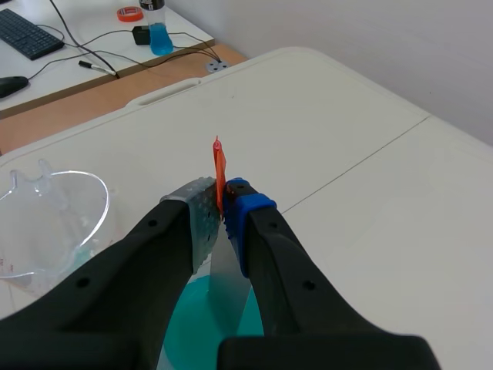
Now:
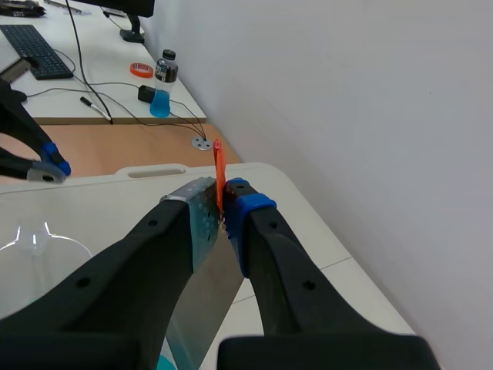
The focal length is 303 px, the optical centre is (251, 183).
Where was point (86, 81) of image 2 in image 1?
[78, 43]
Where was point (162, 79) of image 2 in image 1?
[150, 7]
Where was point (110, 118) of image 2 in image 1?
[115, 72]
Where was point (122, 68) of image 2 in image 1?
[110, 18]
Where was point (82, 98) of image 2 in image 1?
[80, 62]
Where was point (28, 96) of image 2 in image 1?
[29, 79]
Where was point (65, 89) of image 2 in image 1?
[61, 59]
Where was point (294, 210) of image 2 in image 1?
[341, 84]
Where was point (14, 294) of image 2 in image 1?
[52, 253]
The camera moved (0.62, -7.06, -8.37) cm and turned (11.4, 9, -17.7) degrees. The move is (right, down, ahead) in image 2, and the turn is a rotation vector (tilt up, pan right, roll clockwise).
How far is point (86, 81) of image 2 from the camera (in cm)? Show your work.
Match in image 1: (78, 43)
Lens distortion: small
With the camera's turn undone = (78, 43) rotated by (-11.4, -9, 17.7) degrees = (72, 49)
Shift in y = 49 − 81 = -32 px
Pixels from centre = 49 − 183 = -134 px
Depth = (focal length × move down − pixels from centre × move ahead) ÷ shift = (303 × (-7.06) − (-134) × (-8.37)) ÷ (-32) = (-2139.18 − 1121.58) ÷ (-32) = -3260.76 ÷ (-32) = 101.9 cm
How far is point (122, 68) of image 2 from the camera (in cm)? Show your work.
Match in image 1: (110, 18)
Lens distortion: small
With the camera's turn undone = (110, 18) rotated by (-11.4, -9, 17.7) degrees = (114, 40)
Shift in y = 40 − 68 = -28 px
Pixels from centre = 40 − 183 = -143 px
Depth = (focal length × move down − pixels from centre × move ahead) ÷ shift = (303 × (-7.06) − (-143) × (-8.37)) ÷ (-28) = (-2139.18 − 1196.91) ÷ (-28) = -3336.09 ÷ (-28) = 119.1 cm
